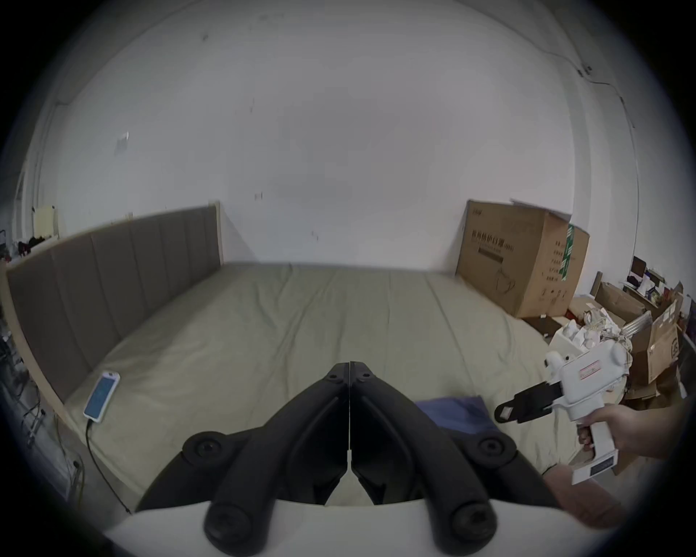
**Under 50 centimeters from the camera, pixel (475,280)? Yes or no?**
No

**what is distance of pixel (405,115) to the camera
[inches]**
35.3 inches or so.

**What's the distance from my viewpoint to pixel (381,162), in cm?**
Its depth is about 100.0 centimeters.

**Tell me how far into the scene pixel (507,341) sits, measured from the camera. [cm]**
55.1 centimeters.

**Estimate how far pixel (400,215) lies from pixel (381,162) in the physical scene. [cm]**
Estimated: 31.9 centimeters.

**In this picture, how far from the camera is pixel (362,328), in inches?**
Looks like 23.8 inches.

